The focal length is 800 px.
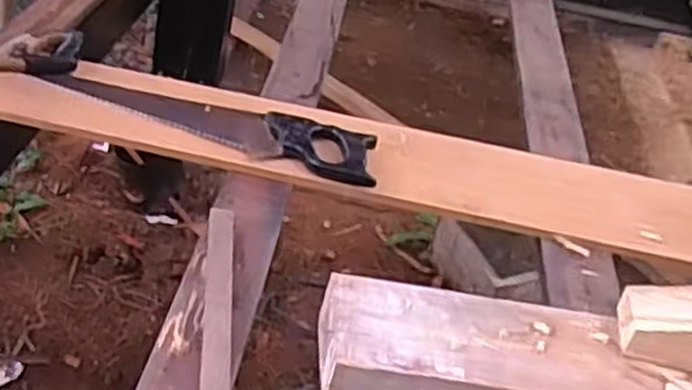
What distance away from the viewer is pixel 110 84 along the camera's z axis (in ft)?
3.973

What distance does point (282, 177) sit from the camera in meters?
1.119

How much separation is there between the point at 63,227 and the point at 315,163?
1.408 m

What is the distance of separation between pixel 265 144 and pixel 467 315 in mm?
421

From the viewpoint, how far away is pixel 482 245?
2243 mm

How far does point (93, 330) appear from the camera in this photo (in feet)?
6.442

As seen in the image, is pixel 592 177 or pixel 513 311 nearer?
pixel 513 311

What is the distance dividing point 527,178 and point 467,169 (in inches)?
3.54

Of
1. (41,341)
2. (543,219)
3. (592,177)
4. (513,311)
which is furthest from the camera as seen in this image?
(41,341)

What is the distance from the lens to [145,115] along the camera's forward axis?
3.876ft

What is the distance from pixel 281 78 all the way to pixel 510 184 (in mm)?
435

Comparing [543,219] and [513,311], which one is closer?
[513,311]

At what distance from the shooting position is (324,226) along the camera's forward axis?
2514 mm

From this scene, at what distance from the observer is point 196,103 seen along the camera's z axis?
1.212 metres

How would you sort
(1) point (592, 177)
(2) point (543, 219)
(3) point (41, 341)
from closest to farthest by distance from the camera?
1. (2) point (543, 219)
2. (1) point (592, 177)
3. (3) point (41, 341)

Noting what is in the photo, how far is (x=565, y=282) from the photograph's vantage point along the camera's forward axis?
109.0cm

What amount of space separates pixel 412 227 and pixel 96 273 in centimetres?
98.9

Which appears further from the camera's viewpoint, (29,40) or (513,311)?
(29,40)

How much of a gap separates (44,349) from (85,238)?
0.456 meters

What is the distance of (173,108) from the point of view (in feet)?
3.925

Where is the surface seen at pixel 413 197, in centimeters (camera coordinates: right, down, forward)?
(8.4, 0.3, 112.6)

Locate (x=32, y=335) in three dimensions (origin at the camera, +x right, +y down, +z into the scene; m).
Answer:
(-0.779, 0.352, 1.897)

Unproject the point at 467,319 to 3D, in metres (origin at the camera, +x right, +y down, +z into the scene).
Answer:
(0.117, 0.126, 0.861)
